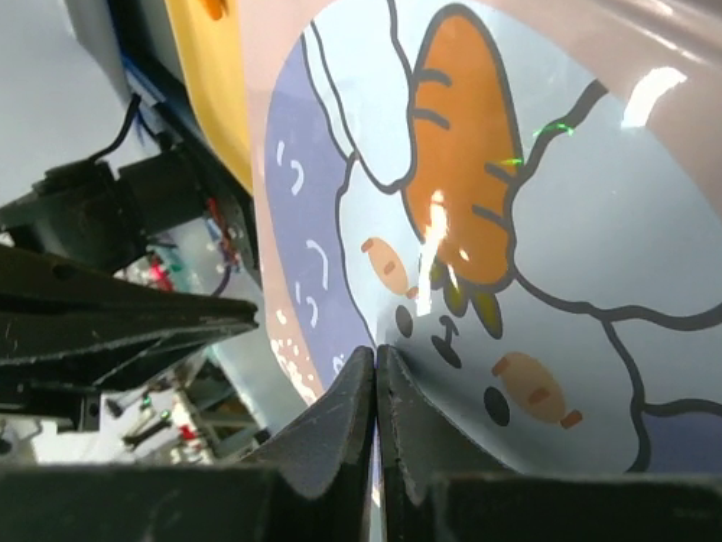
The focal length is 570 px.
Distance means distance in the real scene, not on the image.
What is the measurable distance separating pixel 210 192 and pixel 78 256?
113 mm

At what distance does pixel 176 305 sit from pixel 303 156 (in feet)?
0.435

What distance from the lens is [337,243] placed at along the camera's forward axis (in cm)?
15.1

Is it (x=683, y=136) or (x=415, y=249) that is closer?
(x=683, y=136)

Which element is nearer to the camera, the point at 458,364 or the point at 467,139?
the point at 467,139

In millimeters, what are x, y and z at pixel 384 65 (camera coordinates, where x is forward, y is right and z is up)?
(101, 4, 36)

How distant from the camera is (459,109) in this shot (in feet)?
0.289

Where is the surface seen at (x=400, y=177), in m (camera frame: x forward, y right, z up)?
(0.111, 0.008, 0.018)

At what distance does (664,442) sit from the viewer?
0.255 ft

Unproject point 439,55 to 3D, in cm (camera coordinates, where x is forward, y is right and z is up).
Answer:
(8.7, 1.2, 3.3)

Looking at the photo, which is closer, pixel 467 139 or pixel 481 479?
pixel 481 479

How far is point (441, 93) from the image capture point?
0.091 meters

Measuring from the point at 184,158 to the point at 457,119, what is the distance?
0.429 metres

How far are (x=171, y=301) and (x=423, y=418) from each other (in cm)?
18.5

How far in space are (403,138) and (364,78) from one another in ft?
0.047

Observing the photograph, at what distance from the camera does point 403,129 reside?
0.104 m

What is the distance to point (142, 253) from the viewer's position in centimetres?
47.0

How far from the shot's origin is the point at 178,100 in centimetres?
49.2

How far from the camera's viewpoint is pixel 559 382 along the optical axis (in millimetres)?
93

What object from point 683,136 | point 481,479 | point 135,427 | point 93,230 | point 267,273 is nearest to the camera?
point 481,479

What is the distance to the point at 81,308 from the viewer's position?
0.782ft

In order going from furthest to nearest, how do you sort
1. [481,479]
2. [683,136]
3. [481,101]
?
[481,101]
[683,136]
[481,479]

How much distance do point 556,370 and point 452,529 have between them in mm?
67
